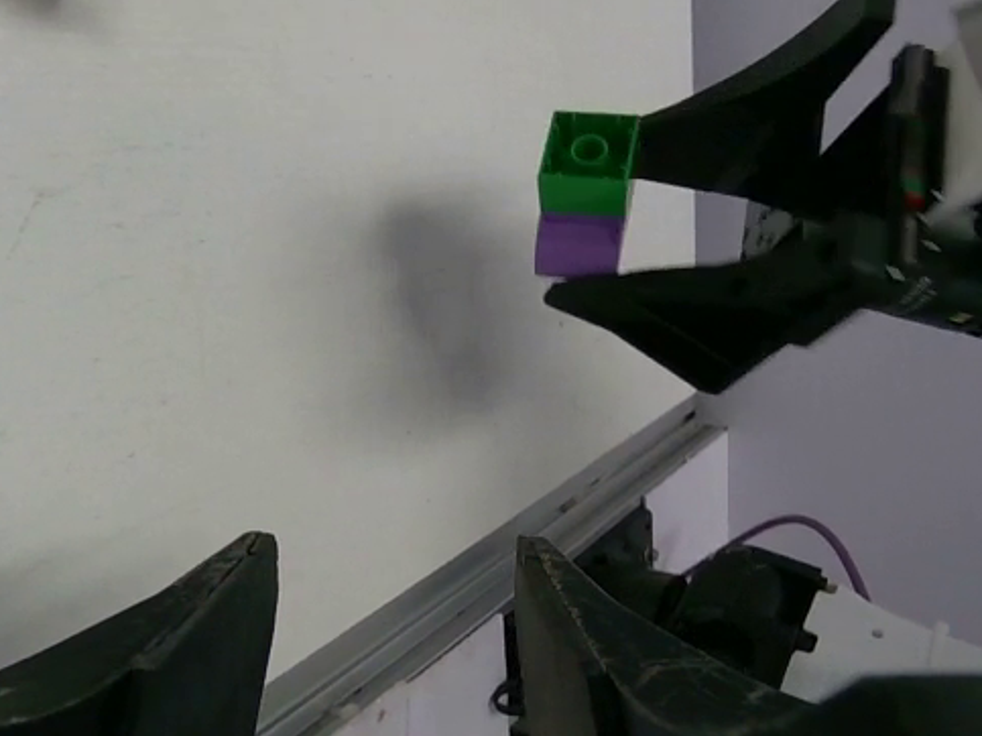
How should the gripper move sideways to get away from the purple brick seen at (574, 242): to the left or to the right?
left
Along the horizontal axis, does the green brick seen at (584, 179) sit right of the gripper?
yes
